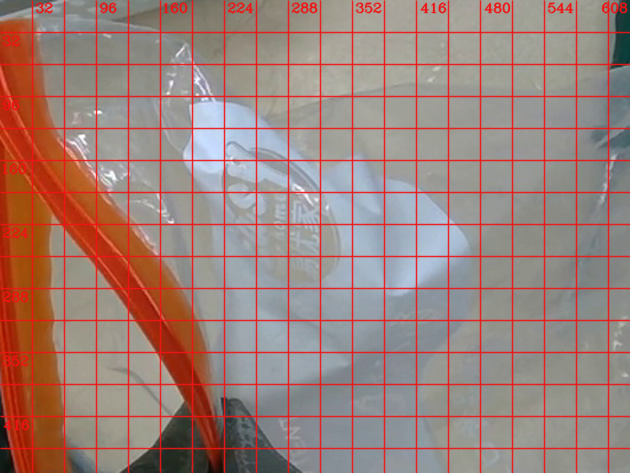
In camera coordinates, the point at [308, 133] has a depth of 33 cm.
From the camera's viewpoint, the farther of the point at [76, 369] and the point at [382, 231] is the point at [76, 369].
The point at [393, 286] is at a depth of 27 cm.
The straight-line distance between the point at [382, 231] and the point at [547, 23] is 11 cm.
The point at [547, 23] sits 30 cm from the camera.
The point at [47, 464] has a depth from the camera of 13 cm.
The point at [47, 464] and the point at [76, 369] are 26 cm apart.
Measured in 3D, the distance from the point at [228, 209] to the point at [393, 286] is 8 cm.
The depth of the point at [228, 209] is 22 cm.
